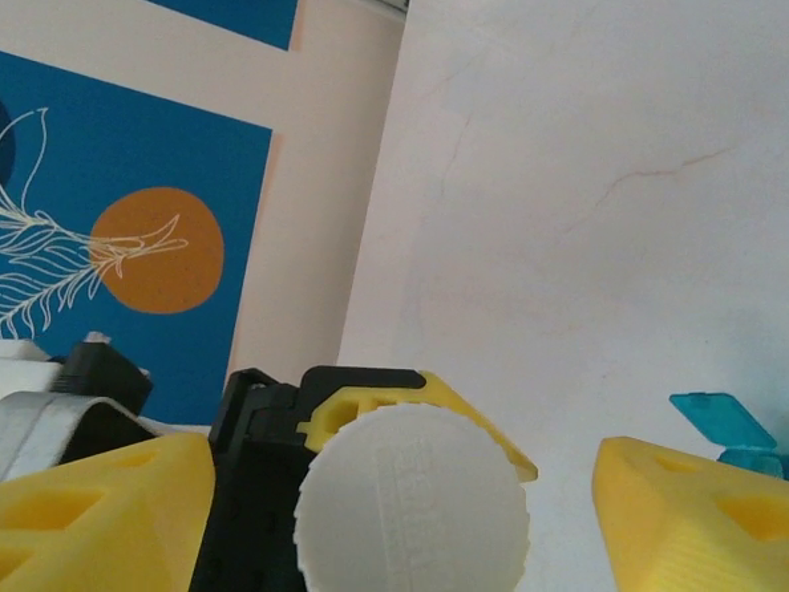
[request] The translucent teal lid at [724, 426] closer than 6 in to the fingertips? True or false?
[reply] false
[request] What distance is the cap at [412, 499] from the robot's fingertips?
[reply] approx. 0.7 cm
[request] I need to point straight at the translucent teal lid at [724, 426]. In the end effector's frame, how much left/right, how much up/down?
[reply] 14.0 cm to the right, then 8.8 cm down
